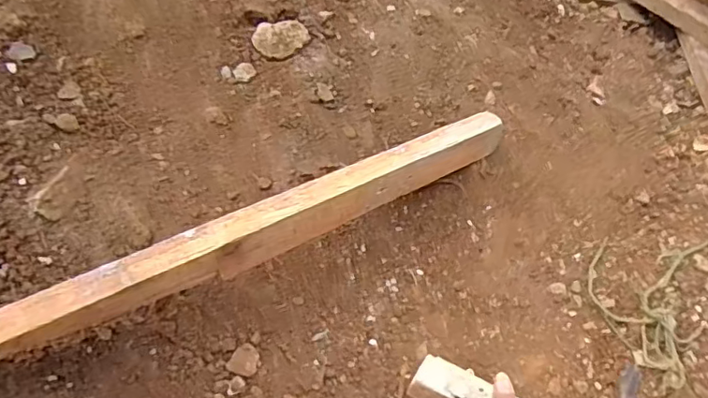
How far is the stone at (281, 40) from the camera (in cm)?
73.9
